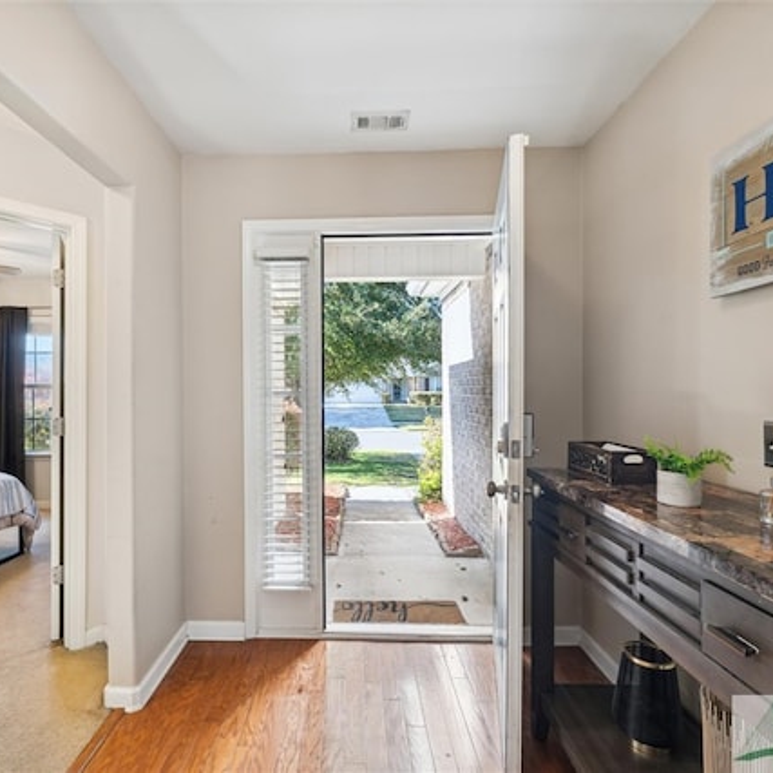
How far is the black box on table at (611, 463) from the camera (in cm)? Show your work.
Endpoints: (567, 458), (656, 468)
Physical size ≈ 28.2 cm
Size in pixels = √((656 − 567)² + (468 − 458)²) = 90 px
Focal length ≈ 490 px
Depth = focal length × physical size / size in pixels = 490 × 28.2 / 90 = 153.5 cm
